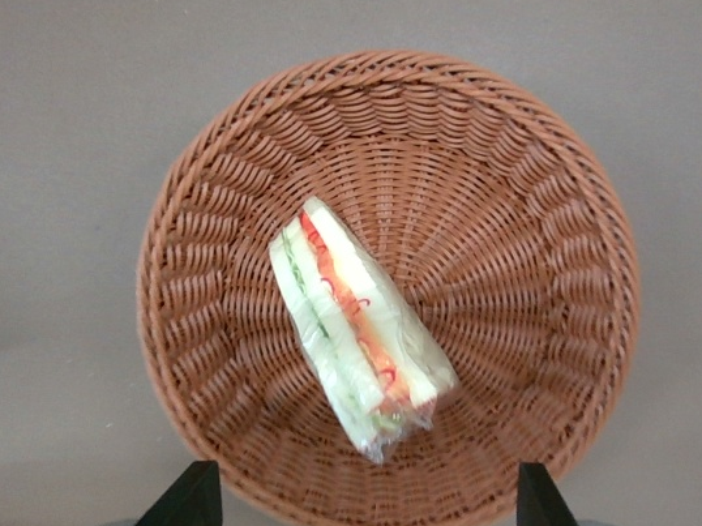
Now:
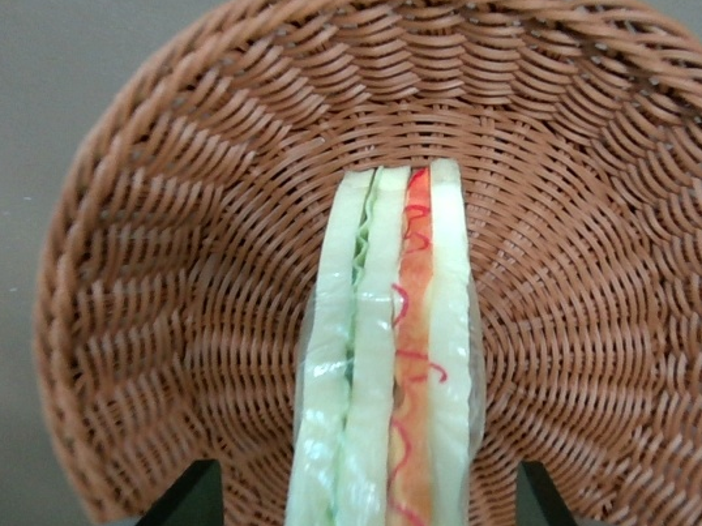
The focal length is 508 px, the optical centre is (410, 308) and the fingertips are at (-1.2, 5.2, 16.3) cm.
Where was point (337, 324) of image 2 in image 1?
[306, 317]
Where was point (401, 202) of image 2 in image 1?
[303, 237]
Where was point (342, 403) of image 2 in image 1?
[329, 348]
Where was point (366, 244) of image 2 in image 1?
[298, 271]
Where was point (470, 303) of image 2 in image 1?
[362, 260]
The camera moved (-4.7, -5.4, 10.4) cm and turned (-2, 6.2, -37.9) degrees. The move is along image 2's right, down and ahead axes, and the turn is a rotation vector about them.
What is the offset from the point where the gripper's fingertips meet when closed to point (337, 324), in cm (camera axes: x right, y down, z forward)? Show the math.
Same point in image 1: (306, 317)
Lens distortion: small
Corrected for the turn = (306, 317) rotated by (2, -6.2, 37.9) degrees = (274, 215)
Disparity in y = 215 - 324 = -109 px
Pixels from centre = 215 - 308 = -93 px
Depth = (focal length * move down - pixels from centre * move ahead) / disparity = (508 * (-5.4) - (-93) * 10.4) / (-109) = (-2743.2 - (-967.2)) / (-109) = -1776 / (-109) = 16.3 cm
Right of the camera = (x - centre x) * depth / focal length = (337 - 410) * 16.3 / 508 = -2.3 cm
Down from the camera = (y - centre y) * depth / focal length = (324 - 308) * 16.3 / 508 = 0.5 cm
From the fingertips = (right, down, depth) - fingertips = (-2.3, 0.5, 16.3) - (-1.2, 5.2, 16.3) = (-1.1, -4.7, 0.0) cm
Is that point where the fingertips would close? no
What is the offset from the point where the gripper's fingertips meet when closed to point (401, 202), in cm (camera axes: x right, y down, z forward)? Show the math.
Same point in image 1: (303, 237)
Lens distortion: small
Corrected for the turn = (303, 237) rotated by (2, -6.2, 37.9) degrees = (322, 148)
Disparity in x = 322 - 401 = -79 px
Pixels from centre = 322 - 410 = -88 px
Depth = (focal length * move right - pixels from centre * move ahead) / disparity = (508 * (-4.7) - (-88) * 10.4) / (-79) = (-2387.6 - (-915.2)) / (-79) = -1472.4 / (-79) = 18.6 cm
Right of the camera = (x - centre x) * depth / focal length = (401 - 410) * 18.6 / 508 = -0.3 cm
Down from the camera = (y - centre y) * depth / focal length = (202 - 308) * 18.6 / 508 = -3.9 cm
From the fingertips = (right, down, depth) - fingertips = (-0.3, -3.9, 18.6) - (-1.2, 5.2, 16.3) = (0.9, -9.1, 2.3) cm
Is that point where the fingertips would close? no
